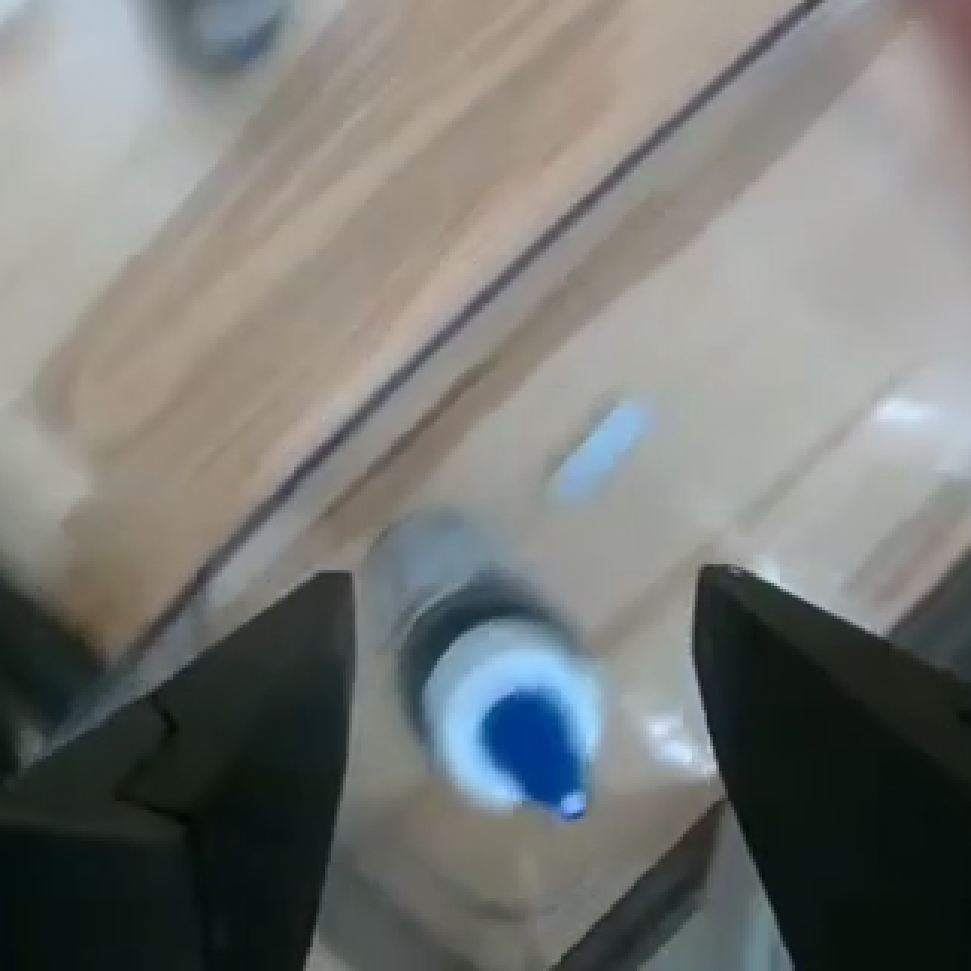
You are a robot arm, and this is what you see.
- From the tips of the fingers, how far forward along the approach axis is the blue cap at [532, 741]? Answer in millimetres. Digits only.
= 41
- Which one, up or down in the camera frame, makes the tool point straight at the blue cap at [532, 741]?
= down
